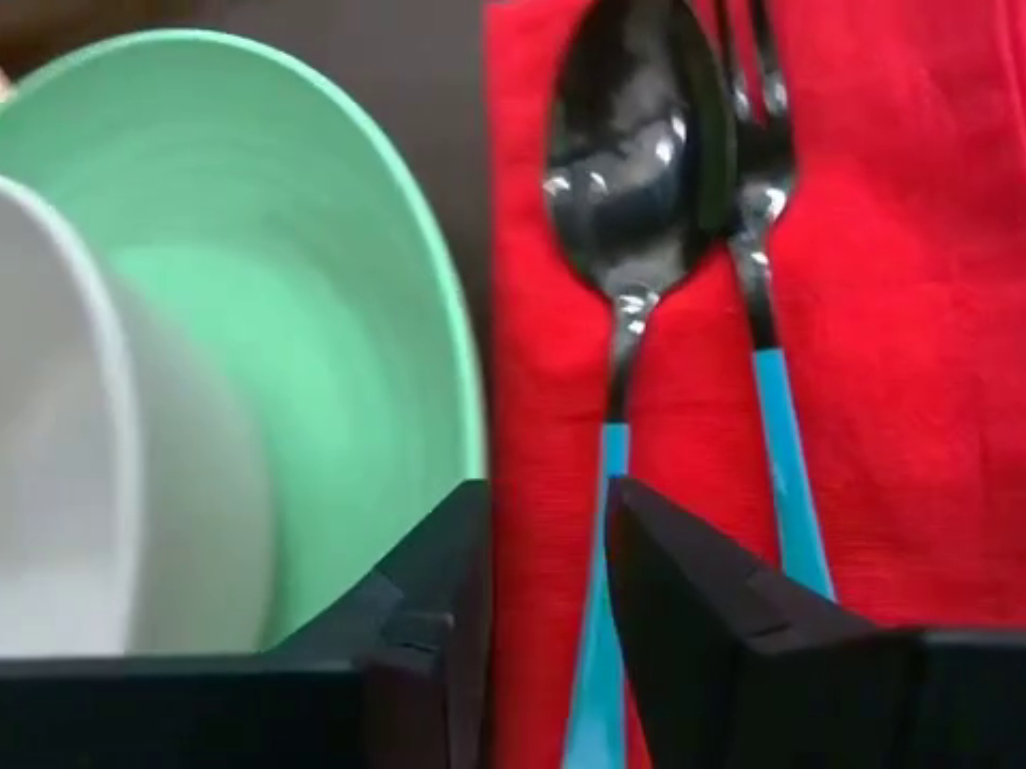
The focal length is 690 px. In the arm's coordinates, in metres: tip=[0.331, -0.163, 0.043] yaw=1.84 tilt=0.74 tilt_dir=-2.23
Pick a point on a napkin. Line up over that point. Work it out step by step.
Napkin: pixel (958, 338)
Going straight down, the gripper lands at: (620, 511)
Offset right in the picture ≈ 0.063 m
Offset up in the picture ≈ 0.029 m
Picture right, in the arm's axes = (cos(yaw), sin(yaw)) = (cos(1.84), sin(1.84)) = (-0.266, 0.964)
Picture up, in the arm's axes = (-sin(yaw), cos(yaw)) = (-0.964, -0.266)
Move = offset right · picture right + offset up · picture up = 0.063 · (-0.266, 0.964) + 0.029 · (-0.964, -0.266) = (-0.045, 0.053) m
Target = tip + move = (0.331, -0.163) + (-0.045, 0.053) = (0.286, -0.110) m
Length of the move = √((-0.045)² + 0.053²) = 0.070 m
Lined up before moving (within 0.02 m)? 0.070 ≥ 0.02, so no
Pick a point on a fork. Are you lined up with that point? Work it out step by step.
Fork: pixel (768, 171)
Going straight down, the gripper lands at: (620, 511)
Offset right in the picture ≈ 0.034 m
Offset up in the picture ≈ 0.070 m
Picture right, in the arm's axes = (cos(yaw), sin(yaw)) = (cos(1.84), sin(1.84)) = (-0.266, 0.964)
Picture up, in the arm's axes = (-sin(yaw), cos(yaw)) = (-0.964, -0.266)
Move = offset right · picture right + offset up · picture up = 0.034 · (-0.266, 0.964) + 0.070 · (-0.964, -0.266) = (-0.077, 0.014) m
Target = tip + move = (0.331, -0.163) + (-0.077, 0.014) = (0.254, -0.149) m
Length of the move = √((-0.077)² + 0.014²) = 0.078 m
Lined up (within 0.02 m)? 0.078 ≥ 0.02, so no
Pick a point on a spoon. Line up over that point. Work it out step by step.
Spoon: pixel (640, 142)
Going straight down, the gripper lands at: (620, 511)
Offset right in the picture ≈ 0.009 m
Offset up in the picture ≈ 0.082 m
Picture right, in the arm's axes = (cos(yaw), sin(yaw)) = (cos(1.84), sin(1.84)) = (-0.266, 0.964)
Picture up, in the arm's axes = (-sin(yaw), cos(yaw)) = (-0.964, -0.266)
Move = offset right · picture right + offset up · picture up = 0.009 · (-0.266, 0.964) + 0.082 · (-0.964, -0.266) = (-0.081, -0.013) m
Target = tip + move = (0.331, -0.163) + (-0.081, -0.013) = (0.250, -0.176) m
Length of the move = √((-0.081)² + (-0.013)²) = 0.082 m
Lined up before moving (within 0.02 m)? 0.082 ≥ 0.02, so no
